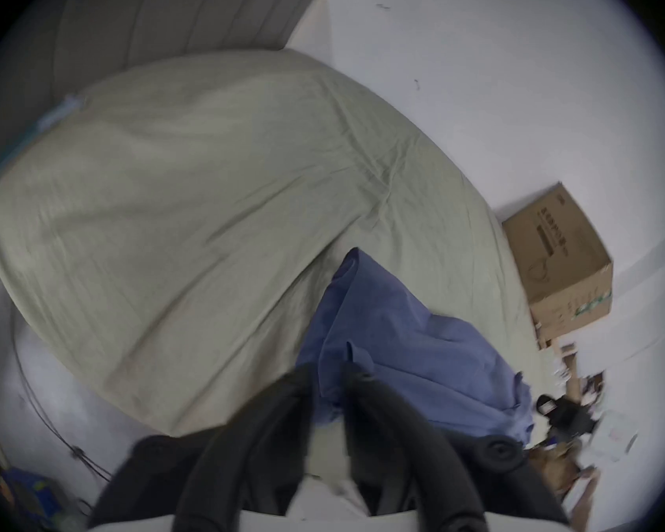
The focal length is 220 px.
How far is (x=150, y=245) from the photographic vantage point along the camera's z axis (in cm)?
11.7

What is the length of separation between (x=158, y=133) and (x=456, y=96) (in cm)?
113.0

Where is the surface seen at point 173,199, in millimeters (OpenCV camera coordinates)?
(-121, -51, 138)

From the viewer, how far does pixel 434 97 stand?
76.9cm

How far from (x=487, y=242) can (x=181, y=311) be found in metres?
0.736

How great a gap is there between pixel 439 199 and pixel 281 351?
47.8 cm

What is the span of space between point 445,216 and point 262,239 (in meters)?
0.407

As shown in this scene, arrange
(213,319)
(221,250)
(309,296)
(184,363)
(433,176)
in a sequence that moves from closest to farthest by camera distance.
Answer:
(184,363) < (213,319) < (221,250) < (309,296) < (433,176)

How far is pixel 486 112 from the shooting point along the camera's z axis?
0.725 metres

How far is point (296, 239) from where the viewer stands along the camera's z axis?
0.186 metres

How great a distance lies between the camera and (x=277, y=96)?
1.010 ft

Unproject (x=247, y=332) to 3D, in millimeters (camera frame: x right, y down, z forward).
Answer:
(-53, 42, 131)

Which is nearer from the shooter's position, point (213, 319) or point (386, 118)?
point (213, 319)

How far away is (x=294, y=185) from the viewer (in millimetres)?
218

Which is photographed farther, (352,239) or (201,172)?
(352,239)

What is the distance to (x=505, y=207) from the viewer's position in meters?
1.057

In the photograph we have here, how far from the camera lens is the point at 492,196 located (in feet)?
3.433

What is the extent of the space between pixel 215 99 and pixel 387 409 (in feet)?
1.193

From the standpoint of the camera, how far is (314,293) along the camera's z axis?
0.173 meters

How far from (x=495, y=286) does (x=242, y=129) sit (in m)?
0.608

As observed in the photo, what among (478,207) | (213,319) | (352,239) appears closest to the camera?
(213,319)

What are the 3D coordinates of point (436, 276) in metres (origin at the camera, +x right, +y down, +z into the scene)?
(0.148, 0.014, 0.298)

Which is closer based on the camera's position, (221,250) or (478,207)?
(221,250)
